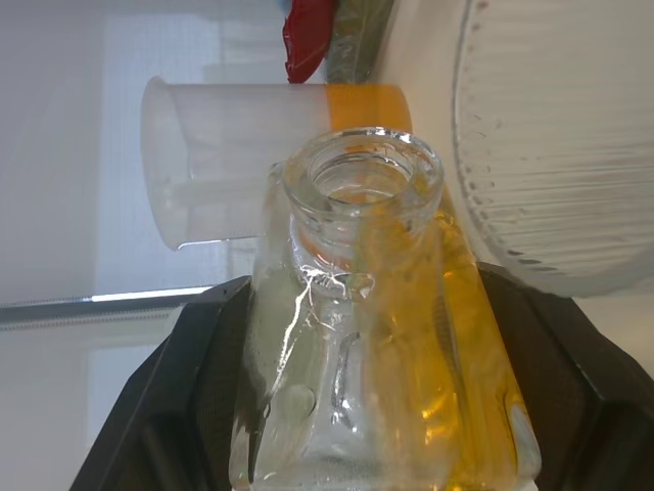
Which is closer to where the photo was taken from, the yellow liquid seen at [450, 348] or the point at [218, 193]? Use a full sentence. In this photo, of the yellow liquid seen at [450, 348] and the point at [218, 193], the one closer to the camera is the yellow liquid seen at [450, 348].
Looking at this photo, what's the depth of the point at [467, 459], in centimetres? Use a full sentence. From the look of it, the point at [467, 459] is 6.8 cm from the camera.
Does the point at [296, 25] fall at a range of less than 91 cm from the camera? Return a boolean. true
What depth does the camera see the point at [364, 68] at, in centimetres? Use a full sentence. From where the picture was taken, the point at [364, 68] is about 51.5 cm away.
